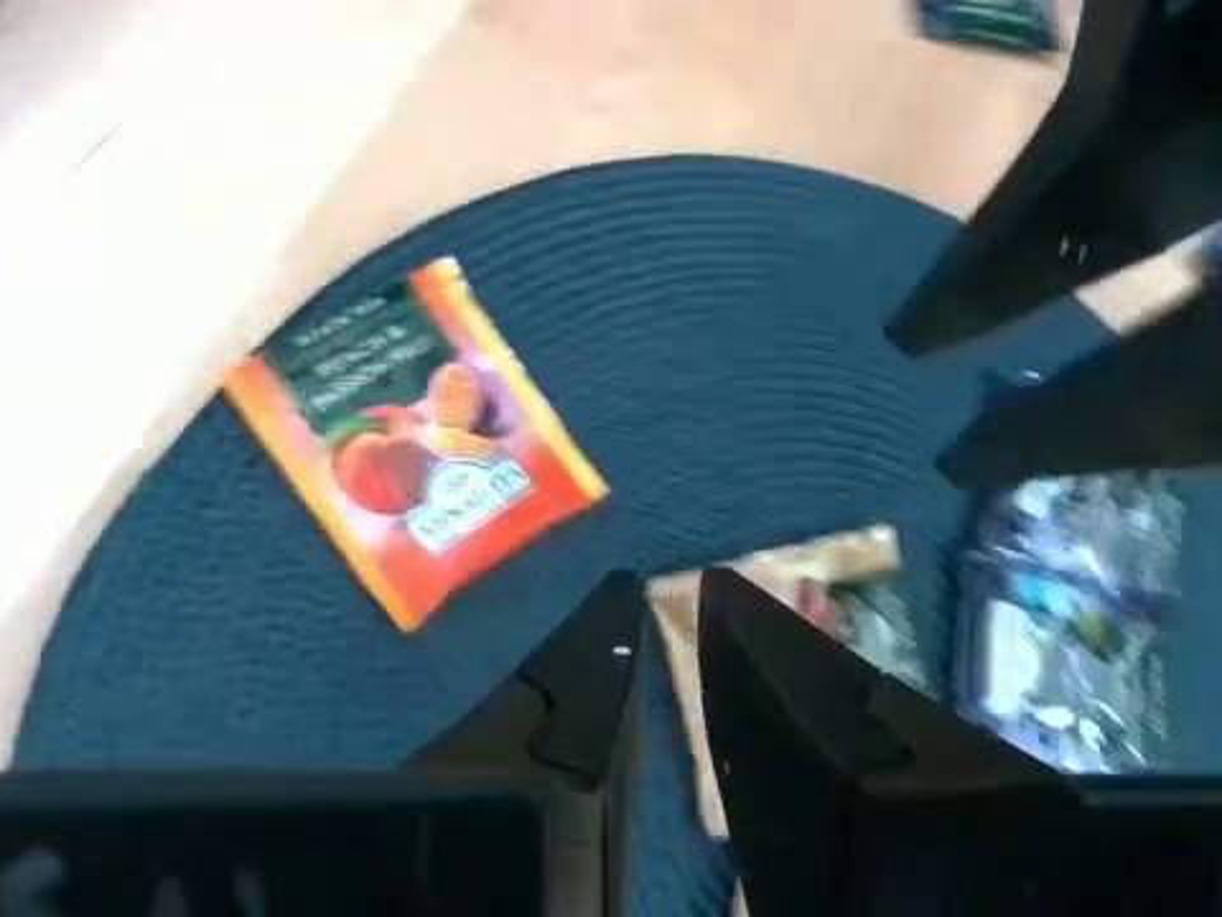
> width of the orange tea sachet @ (390,403)?
A. 6.6 cm B. 13.1 cm C. 26.0 cm
A
> depth from camera for the orange tea sachet @ (390,403)
A. 11.5 cm B. 21.3 cm
B
